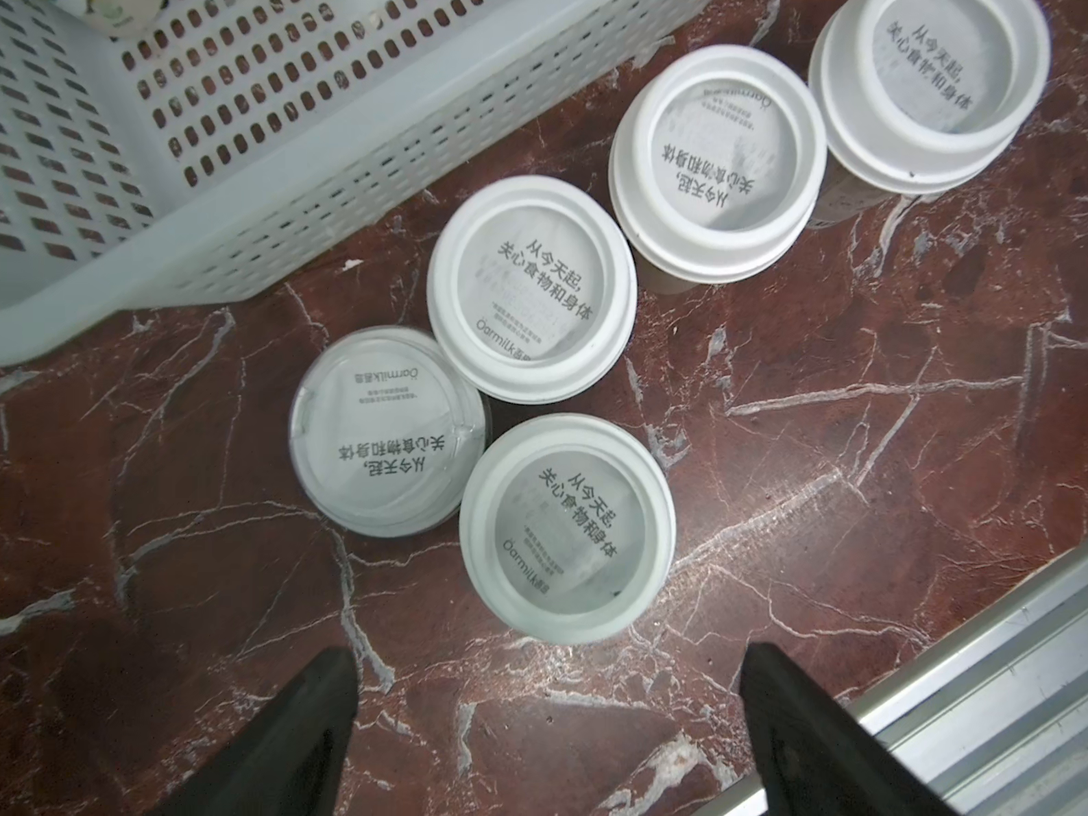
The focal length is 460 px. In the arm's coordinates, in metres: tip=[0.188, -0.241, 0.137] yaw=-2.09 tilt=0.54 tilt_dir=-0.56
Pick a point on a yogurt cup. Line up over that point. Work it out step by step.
Yogurt cup: pixel (569, 517)
Going straight down, the gripper lands at: (543, 577)
Error right in the picture: about 0.009 m
Error up in the picture: about 0.019 m
Picture right, in the arm's axes = (cos(yaw), sin(yaw)) = (cos(-2.09), sin(-2.09)) = (-0.496, -0.868)
Picture up, in the arm's axes = (-sin(yaw), cos(yaw)) = (0.868, -0.496)
Move = error right * picture right + error up * picture up = 0.009 * (-0.496, -0.868) + 0.019 * (0.868, -0.496) = (0.012, -0.017) m
Goal = tip + move = (0.188, -0.241) + (0.012, -0.017) = (0.200, -0.258) m
Distance to move = sqrt(0.012^2 + (-0.017)^2) = 0.021 m
Lined up before moving (within 0.02 m)? 0.021 >= 0.02, so no
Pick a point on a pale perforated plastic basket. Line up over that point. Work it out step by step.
Pale perforated plastic basket: pixel (107, 174)
Going straight down, the gripper lands at: (543, 577)
Error right in the picture: about -0.191 m
Error up in the picture: about 0.151 m
Picture right, in the arm's axes = (cos(yaw), sin(yaw)) = (cos(-2.09), sin(-2.09)) = (-0.496, -0.868)
Picture up, in the arm's axes = (-sin(yaw), cos(yaw)) = (0.868, -0.496)
Move = error right * picture right + error up * picture up = -0.191 * (-0.496, -0.868) + 0.151 * (0.868, -0.496) = (0.226, 0.091) m
Goal = tip + move = (0.188, -0.241) + (0.226, 0.091) = (0.414, -0.150) m
Distance to move = sqrt(0.226^2 + 0.091^2) = 0.244 m
Lined up before moving (within 0.02 m)? 0.244 >= 0.02, so no
